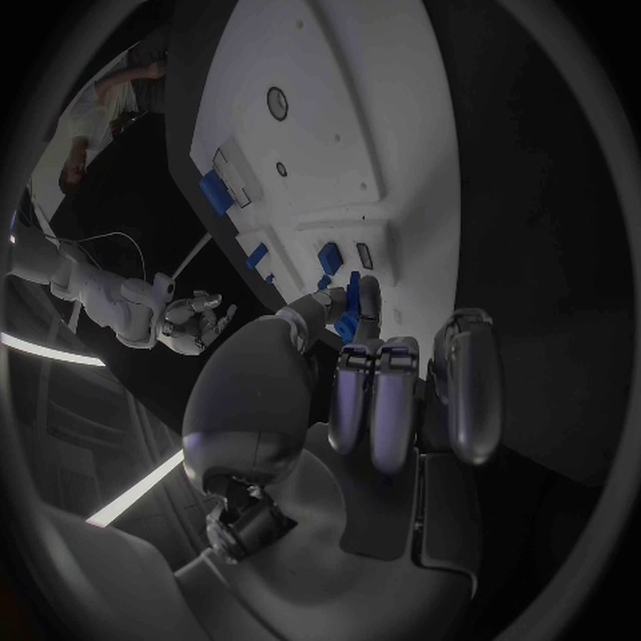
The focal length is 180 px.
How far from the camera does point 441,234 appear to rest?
0.321 feet

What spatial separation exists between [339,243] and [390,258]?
0.050 metres

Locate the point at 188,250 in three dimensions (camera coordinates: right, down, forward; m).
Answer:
(-1.040, -0.444, 1.139)

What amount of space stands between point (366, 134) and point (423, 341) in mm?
165

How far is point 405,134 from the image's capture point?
2.81 inches

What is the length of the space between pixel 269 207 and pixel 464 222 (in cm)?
21.2

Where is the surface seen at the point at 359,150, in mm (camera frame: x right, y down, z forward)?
(22, -81, 88)

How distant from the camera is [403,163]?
0.275ft

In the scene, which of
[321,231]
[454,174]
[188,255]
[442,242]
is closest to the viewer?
[454,174]

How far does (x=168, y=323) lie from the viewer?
28.9 centimetres

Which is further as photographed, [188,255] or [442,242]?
[188,255]

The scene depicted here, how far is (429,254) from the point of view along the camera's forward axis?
0.114 metres

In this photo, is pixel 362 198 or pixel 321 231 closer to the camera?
pixel 362 198

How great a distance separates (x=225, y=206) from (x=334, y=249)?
0.200m

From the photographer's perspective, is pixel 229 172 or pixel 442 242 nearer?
pixel 442 242

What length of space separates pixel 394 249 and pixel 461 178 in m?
0.067

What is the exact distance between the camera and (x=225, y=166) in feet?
0.536

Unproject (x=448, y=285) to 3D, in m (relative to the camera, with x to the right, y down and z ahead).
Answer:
(0.096, -0.023, 0.119)

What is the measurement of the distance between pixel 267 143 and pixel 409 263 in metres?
0.148

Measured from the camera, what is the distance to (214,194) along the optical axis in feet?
0.729

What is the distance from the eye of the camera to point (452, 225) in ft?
0.290

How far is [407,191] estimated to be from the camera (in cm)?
9.5

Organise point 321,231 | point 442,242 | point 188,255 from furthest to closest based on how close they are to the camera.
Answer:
point 188,255 > point 321,231 > point 442,242
